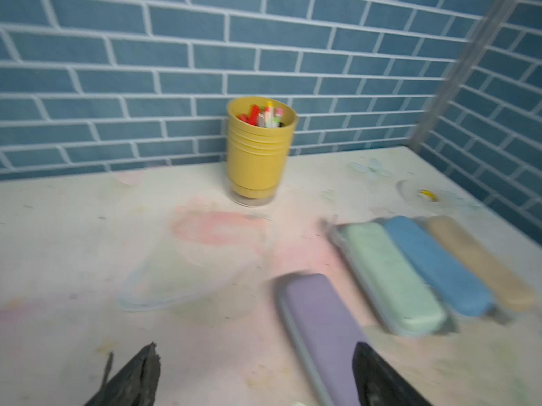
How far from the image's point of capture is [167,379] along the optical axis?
230mm

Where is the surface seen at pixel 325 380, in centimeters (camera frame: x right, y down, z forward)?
(5.6, 17.4, 23.3)

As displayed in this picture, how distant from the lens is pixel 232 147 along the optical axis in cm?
38.0

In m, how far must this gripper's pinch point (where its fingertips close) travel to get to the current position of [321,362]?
0.194

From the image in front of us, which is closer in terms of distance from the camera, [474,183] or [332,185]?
[332,185]

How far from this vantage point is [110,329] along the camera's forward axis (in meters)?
0.251

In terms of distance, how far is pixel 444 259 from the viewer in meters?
0.372

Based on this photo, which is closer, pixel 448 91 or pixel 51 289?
pixel 51 289

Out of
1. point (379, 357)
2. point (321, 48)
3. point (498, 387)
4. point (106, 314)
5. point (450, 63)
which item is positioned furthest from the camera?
point (450, 63)

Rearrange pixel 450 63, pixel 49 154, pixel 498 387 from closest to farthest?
pixel 498 387 < pixel 49 154 < pixel 450 63

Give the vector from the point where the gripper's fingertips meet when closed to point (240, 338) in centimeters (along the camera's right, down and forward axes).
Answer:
(-3.2, 10.3, 18.3)

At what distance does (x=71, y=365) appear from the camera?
220 mm

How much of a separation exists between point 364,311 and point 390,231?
14.1 centimetres

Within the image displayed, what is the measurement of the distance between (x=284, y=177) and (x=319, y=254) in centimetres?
19.8

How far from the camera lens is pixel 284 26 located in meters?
0.436

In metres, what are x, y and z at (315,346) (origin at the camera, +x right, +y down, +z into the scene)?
(0.049, 0.152, 0.252)

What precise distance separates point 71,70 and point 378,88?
0.640 metres

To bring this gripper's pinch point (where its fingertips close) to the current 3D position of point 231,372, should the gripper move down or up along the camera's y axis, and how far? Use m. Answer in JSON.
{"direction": "down", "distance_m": 0.126}

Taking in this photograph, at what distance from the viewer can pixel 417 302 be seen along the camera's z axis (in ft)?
1.004

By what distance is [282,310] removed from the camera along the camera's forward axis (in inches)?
11.73

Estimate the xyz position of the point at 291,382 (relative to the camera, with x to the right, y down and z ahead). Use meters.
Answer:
(0.023, 0.195, 0.254)

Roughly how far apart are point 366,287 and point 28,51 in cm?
58.0

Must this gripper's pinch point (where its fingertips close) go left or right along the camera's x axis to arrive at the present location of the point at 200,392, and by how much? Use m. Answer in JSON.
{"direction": "left", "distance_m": 0.069}

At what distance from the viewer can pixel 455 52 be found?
63.4cm

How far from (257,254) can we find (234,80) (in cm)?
32.2

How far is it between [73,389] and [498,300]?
0.543 meters

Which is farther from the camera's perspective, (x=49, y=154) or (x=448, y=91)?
(x=448, y=91)
